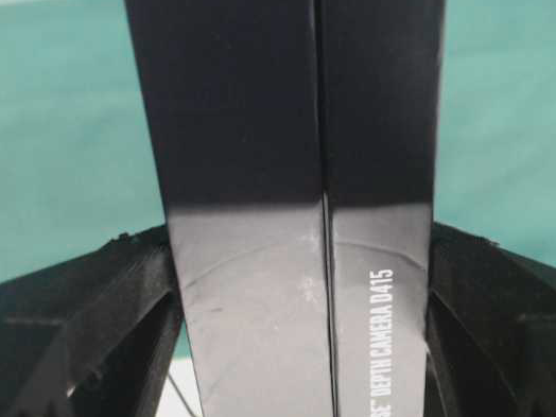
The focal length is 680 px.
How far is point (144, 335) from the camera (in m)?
0.14
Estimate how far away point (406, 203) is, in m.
0.13
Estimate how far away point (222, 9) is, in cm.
10.7
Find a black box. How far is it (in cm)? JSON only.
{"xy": [223, 24], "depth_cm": 10.8}
